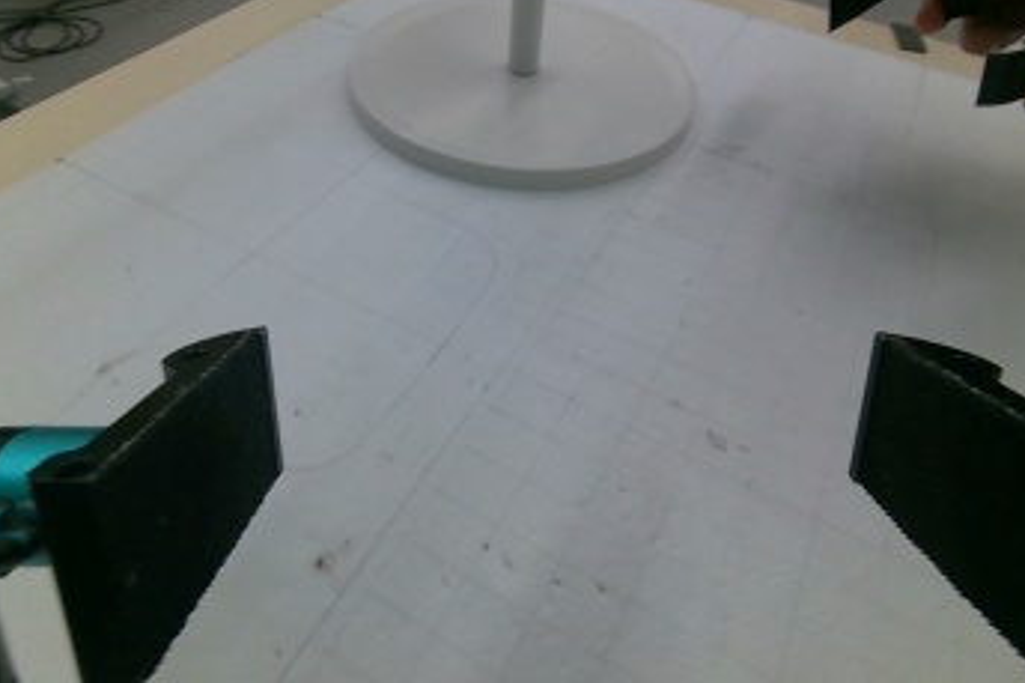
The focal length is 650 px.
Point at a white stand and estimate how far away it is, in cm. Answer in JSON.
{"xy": [567, 123], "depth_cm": 35.5}
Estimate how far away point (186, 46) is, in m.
0.417
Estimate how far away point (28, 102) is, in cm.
143.5
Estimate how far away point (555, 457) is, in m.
0.231
